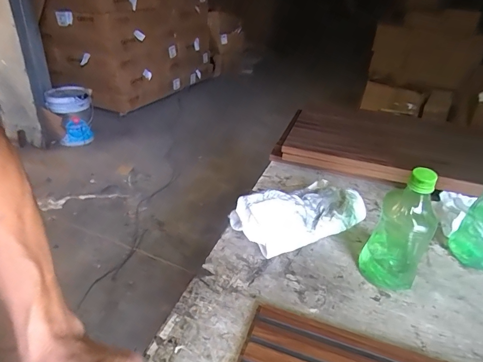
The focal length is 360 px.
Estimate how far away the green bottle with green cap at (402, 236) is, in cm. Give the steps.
Endpoints: (430, 168), (378, 286)
Actual size: about 18.2 cm
Size in the image = sqrt((430 - 378)^2 + (286 - 168)^2) = 129 px
Distance from the camera = focal length * actual size / size in the image = 360 * 18.2 / 129 = 50.8 cm
